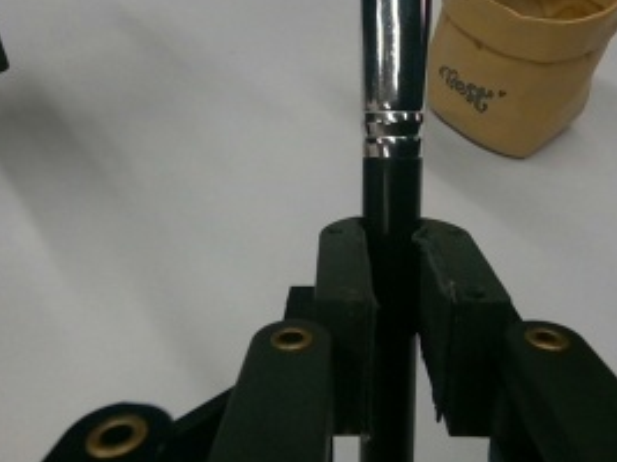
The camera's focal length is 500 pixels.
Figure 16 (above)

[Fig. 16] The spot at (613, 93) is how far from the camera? about 0.271 metres
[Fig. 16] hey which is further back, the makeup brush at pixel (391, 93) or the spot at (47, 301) the spot at (47, 301)
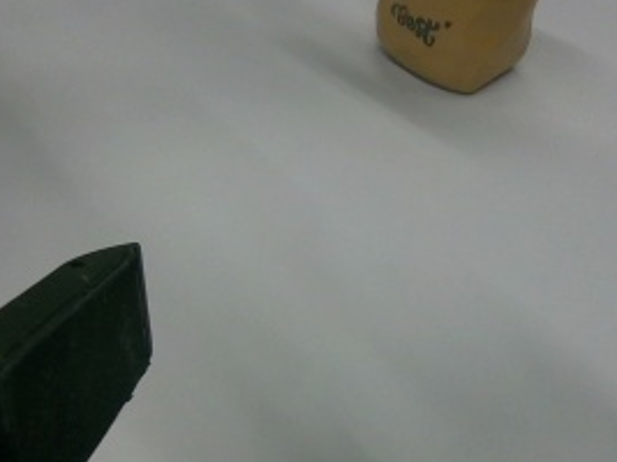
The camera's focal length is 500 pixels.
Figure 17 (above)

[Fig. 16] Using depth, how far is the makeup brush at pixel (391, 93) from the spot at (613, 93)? about 0.257 metres
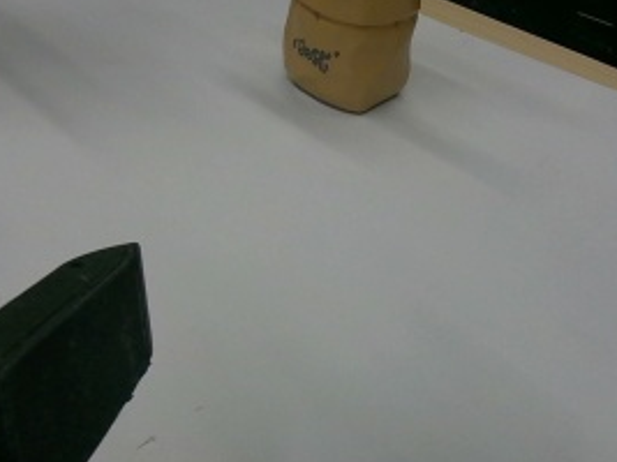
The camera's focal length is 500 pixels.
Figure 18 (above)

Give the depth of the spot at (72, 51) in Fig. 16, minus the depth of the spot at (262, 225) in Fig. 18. 0.098 metres
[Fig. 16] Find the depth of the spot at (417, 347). about 0.088 metres
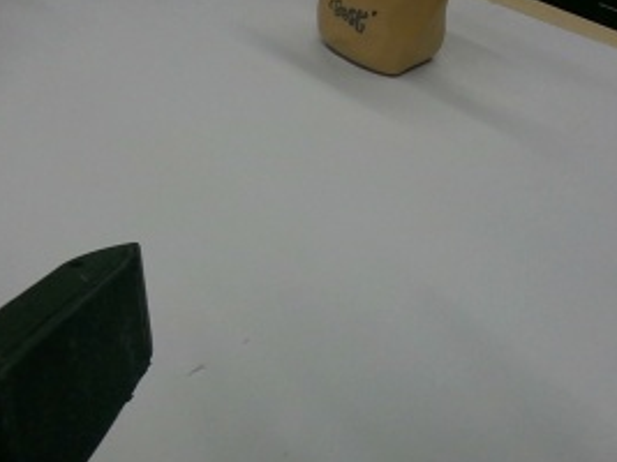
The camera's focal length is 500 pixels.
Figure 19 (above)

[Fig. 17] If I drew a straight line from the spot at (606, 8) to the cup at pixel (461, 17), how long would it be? about 0.161 metres
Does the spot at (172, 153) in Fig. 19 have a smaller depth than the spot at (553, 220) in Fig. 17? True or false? false
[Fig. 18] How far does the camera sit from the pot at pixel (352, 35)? about 0.284 metres
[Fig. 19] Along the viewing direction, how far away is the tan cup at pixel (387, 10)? about 0.287 metres
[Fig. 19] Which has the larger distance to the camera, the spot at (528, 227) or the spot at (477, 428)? the spot at (528, 227)
